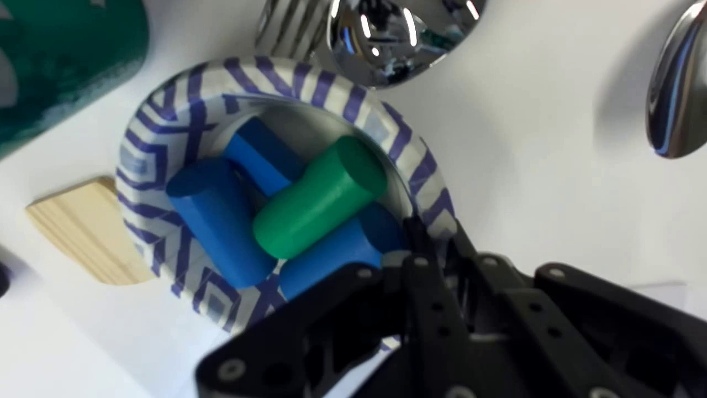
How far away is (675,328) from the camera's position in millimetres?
96

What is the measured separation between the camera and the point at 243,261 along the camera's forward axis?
19.0cm

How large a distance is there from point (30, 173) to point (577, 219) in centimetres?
29.9

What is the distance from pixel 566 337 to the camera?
0.087m

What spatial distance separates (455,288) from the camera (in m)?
0.139

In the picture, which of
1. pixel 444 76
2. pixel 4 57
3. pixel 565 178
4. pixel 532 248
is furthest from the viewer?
pixel 532 248

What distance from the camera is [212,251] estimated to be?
7.40 inches

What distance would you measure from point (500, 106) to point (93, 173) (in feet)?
0.705

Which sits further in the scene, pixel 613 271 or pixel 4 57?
pixel 613 271

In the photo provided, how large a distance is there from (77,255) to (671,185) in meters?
0.336

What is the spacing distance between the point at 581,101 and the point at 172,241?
19.3cm

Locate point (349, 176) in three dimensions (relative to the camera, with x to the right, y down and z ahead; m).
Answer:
(-0.003, -0.010, 0.164)

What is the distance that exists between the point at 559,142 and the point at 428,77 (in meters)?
0.067

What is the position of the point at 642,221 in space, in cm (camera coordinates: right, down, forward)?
(14.2, 1.0, 20.2)

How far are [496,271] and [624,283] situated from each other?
154mm

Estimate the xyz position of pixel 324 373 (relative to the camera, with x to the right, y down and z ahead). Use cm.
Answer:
(-0.8, 4.4, 10.4)

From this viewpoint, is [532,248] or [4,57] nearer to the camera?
[4,57]

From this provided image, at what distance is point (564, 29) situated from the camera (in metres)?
0.154

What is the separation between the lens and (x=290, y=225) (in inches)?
7.08

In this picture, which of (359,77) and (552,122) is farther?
(552,122)

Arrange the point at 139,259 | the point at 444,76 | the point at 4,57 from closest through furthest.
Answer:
the point at 4,57 → the point at 444,76 → the point at 139,259

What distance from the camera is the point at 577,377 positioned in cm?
7.4

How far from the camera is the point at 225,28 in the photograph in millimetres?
167
